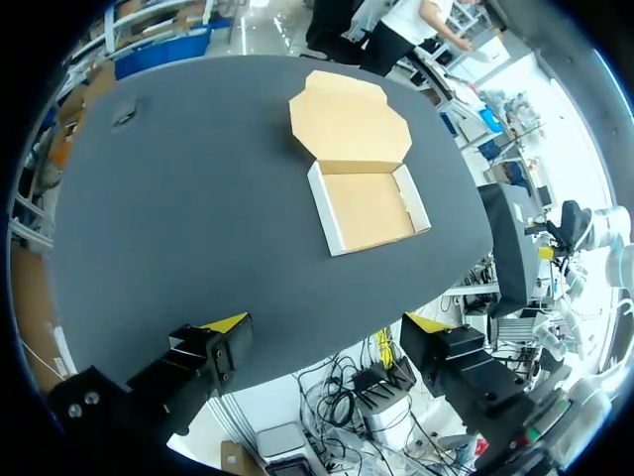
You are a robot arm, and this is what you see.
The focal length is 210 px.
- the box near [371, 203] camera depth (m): 0.37
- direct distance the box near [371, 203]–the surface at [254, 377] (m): 0.34
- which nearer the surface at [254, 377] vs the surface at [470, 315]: surface at [254, 377]
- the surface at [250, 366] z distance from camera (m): 0.23
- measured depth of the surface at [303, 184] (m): 0.32
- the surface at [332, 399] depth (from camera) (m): 0.85
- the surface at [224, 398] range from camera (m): 0.72
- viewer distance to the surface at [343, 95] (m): 0.31
